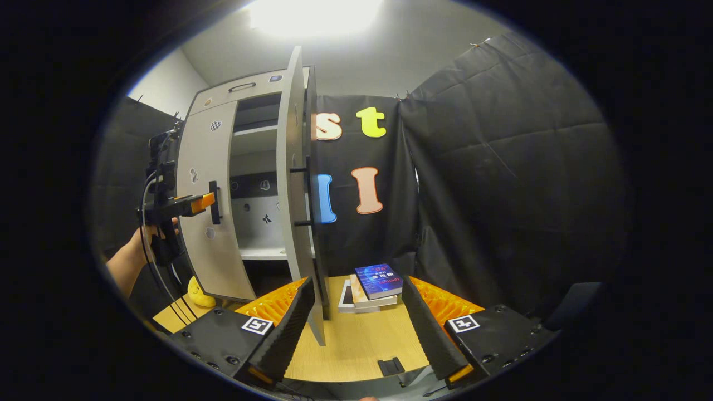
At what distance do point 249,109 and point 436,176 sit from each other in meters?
0.818

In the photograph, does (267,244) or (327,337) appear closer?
(327,337)

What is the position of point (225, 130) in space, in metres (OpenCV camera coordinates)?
(-0.367, -0.236, 0.356)

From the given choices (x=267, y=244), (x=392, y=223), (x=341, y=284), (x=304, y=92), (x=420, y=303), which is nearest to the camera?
(x=420, y=303)

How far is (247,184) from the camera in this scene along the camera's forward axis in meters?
0.616

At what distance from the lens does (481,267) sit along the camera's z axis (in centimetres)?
54.0

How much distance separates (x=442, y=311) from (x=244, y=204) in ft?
2.435

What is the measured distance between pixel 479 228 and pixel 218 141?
914 mm

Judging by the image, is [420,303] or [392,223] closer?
[420,303]

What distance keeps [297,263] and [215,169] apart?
383mm

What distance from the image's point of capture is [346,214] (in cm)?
90.5

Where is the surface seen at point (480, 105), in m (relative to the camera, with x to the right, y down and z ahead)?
(0.420, -0.383, 0.408)

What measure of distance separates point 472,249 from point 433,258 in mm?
269

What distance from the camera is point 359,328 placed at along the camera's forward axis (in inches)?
17.66

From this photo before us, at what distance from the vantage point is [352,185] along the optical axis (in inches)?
35.82

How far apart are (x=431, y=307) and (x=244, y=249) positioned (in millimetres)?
551

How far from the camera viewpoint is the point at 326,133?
89.3 centimetres

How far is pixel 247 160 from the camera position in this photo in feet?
1.988

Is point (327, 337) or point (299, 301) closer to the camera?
point (299, 301)

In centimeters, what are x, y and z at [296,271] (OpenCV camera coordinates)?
(-8.6, 10.7, 22.8)

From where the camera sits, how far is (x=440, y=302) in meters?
0.093

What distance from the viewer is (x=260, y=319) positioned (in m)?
0.066

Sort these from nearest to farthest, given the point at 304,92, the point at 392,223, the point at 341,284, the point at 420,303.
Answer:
the point at 420,303 → the point at 304,92 → the point at 341,284 → the point at 392,223
